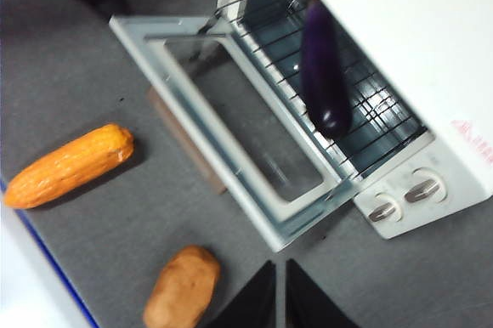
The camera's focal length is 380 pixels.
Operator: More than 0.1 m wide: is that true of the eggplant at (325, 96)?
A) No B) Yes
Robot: A
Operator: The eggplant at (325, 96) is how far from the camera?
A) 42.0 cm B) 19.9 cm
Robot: A
